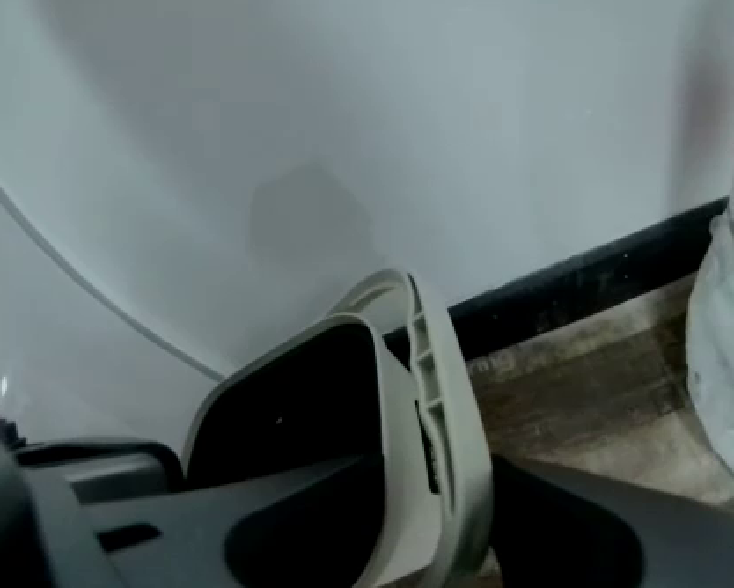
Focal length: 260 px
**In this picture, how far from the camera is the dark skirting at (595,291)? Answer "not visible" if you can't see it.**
The depth is 232 millimetres.

